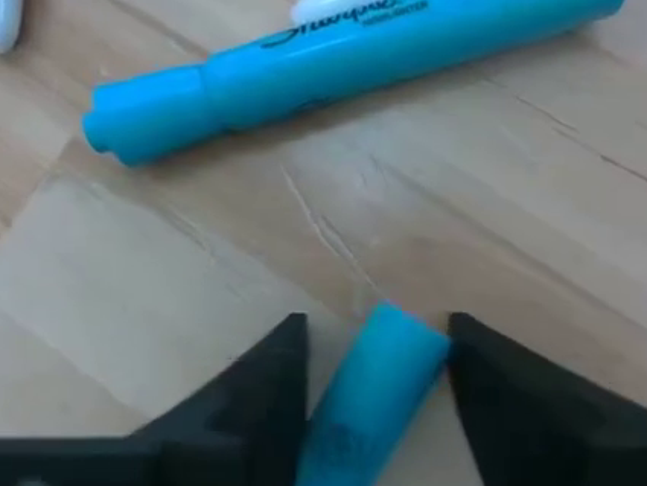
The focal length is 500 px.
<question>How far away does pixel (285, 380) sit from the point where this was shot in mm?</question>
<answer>77 mm, roughly.</answer>
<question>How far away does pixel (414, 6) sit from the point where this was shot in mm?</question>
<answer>99 mm, roughly.</answer>
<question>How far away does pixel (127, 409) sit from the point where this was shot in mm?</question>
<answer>108 mm, roughly.</answer>
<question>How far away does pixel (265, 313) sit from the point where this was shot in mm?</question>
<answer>109 mm, roughly.</answer>
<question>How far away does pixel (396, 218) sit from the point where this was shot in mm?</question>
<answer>109 mm, roughly.</answer>
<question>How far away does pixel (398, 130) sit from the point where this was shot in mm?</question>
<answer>111 mm, roughly.</answer>
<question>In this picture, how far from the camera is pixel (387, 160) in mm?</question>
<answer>Pixel (387, 160) sits about 111 mm away.</answer>
